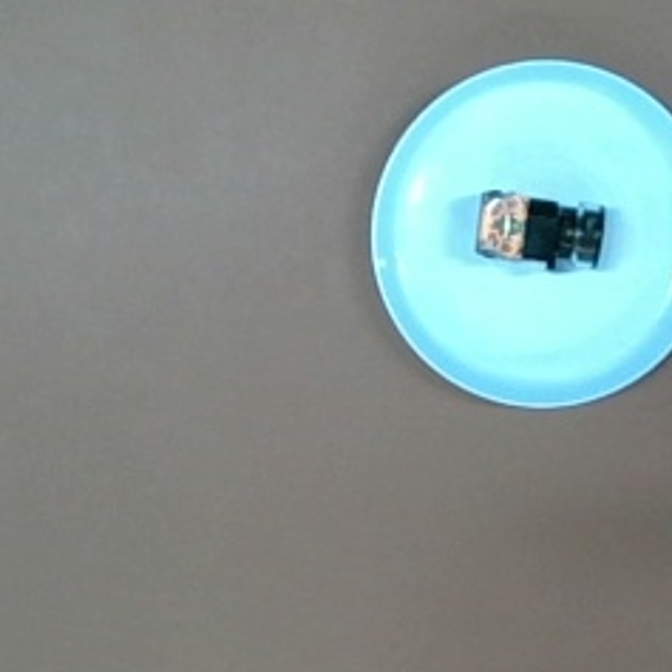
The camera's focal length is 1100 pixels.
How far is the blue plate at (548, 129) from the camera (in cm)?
59.1
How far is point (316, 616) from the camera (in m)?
0.65
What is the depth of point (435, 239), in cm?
60.7
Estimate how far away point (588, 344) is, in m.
0.61
